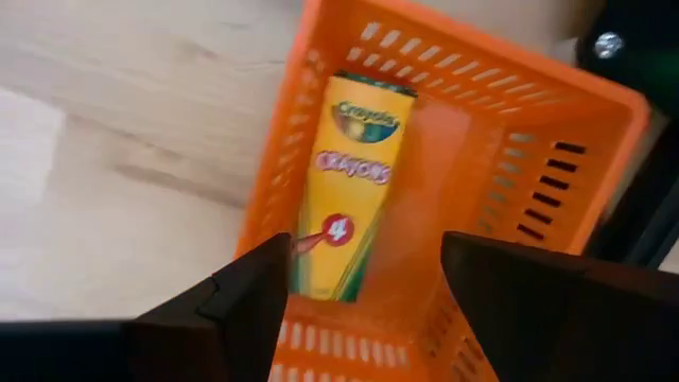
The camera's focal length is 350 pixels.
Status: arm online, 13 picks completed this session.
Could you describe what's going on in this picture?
A plastic basket with slotted sides sits on a pale wooden surface, with a small Crayola crayon box lying inside it. Two dark gripper fingers reach in from the bottom of the view, open and apart. Some dark equipment is partly visible at the right edge.
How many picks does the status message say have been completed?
13 picks
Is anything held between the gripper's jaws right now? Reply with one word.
No
how far the crayon pack at (350,181) from gripper fingers
(in mm)
36 mm
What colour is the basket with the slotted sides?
The basket is orange.
